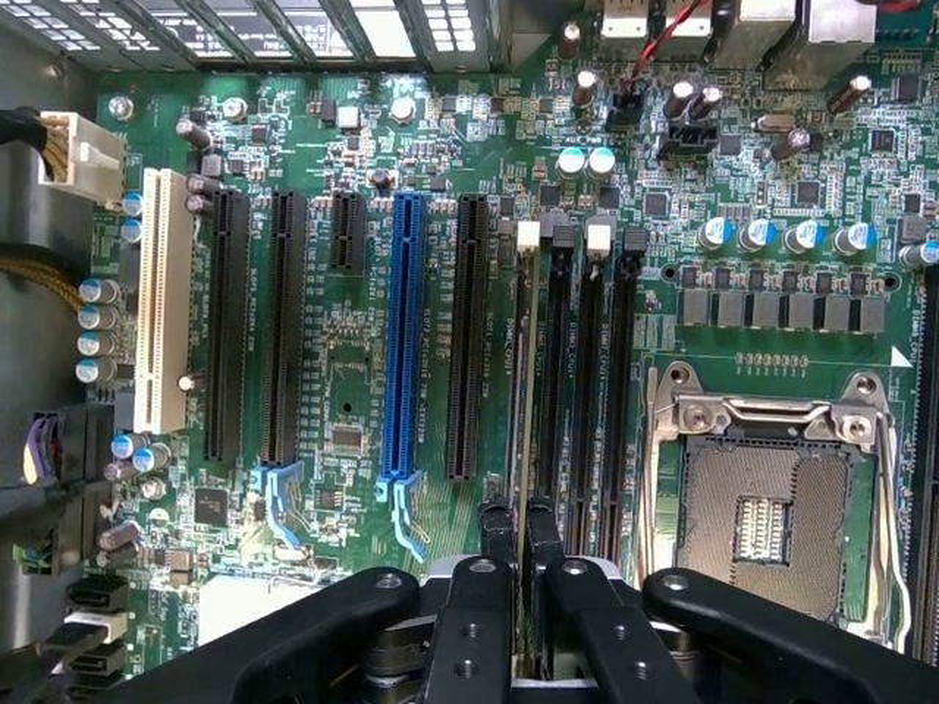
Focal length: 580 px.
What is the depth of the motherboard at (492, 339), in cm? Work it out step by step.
Physical size ≈ 26.6 cm
Endpoints: (110, 353), (923, 325)
Apparent size = √((923 - 110)² + (353 - 325)²) = 813 px
Depth = focal length × physical size / apparent size = 580 × 26.6 / 813 = 19.0 cm
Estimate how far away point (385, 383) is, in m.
0.184
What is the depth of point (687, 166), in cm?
18.1
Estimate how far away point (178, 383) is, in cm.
19.2
